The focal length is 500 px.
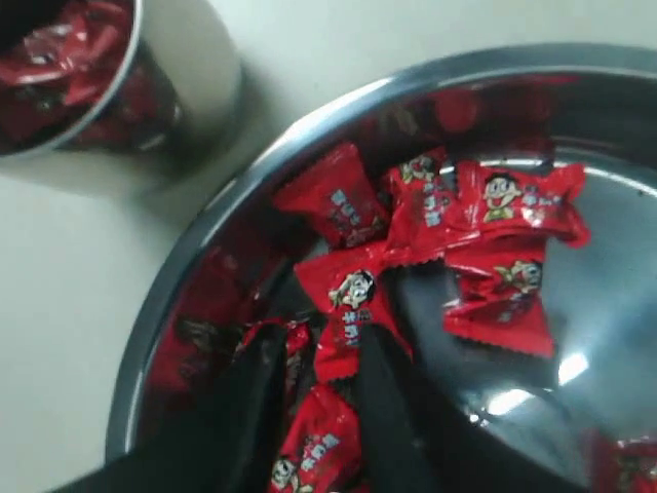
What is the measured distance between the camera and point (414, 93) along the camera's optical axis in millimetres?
138

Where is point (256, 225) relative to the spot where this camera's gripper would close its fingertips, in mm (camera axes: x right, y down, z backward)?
(-20, -31, -29)

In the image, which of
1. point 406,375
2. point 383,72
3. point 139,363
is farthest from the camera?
point 383,72

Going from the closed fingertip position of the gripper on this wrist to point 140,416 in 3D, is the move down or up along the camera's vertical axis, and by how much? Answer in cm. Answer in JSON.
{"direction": "down", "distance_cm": 2.3}

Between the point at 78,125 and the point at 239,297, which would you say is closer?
the point at 78,125

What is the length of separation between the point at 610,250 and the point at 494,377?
0.05 m

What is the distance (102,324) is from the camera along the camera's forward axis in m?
0.18

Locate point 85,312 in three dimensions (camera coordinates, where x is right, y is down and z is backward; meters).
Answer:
(-0.088, 0.032, -0.186)

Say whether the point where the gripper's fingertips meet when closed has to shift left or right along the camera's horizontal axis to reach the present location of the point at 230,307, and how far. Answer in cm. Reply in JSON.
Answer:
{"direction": "left", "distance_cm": 3.1}

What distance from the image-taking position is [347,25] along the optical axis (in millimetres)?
178

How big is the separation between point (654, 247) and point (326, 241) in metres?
0.10

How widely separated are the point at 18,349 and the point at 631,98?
217 millimetres

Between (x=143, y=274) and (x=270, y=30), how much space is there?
99 mm

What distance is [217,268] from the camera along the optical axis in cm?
15.0

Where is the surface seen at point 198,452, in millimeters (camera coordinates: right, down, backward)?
(-17, 30, -67)

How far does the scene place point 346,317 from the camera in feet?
0.48

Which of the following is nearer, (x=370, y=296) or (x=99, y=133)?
(x=99, y=133)

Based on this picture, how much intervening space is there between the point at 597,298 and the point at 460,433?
0.10m

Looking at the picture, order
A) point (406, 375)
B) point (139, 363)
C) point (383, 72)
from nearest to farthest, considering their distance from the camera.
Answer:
1. point (406, 375)
2. point (139, 363)
3. point (383, 72)

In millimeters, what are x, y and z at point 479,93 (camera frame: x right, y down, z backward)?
(42, -35, -139)

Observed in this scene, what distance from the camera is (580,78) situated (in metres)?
0.13

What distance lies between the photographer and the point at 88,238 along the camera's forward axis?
18.8cm

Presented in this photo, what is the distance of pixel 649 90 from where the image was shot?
0.13 metres

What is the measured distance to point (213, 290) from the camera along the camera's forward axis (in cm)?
15.4

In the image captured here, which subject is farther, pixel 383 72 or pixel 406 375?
pixel 383 72

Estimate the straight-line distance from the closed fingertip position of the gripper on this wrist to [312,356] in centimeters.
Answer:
3.9
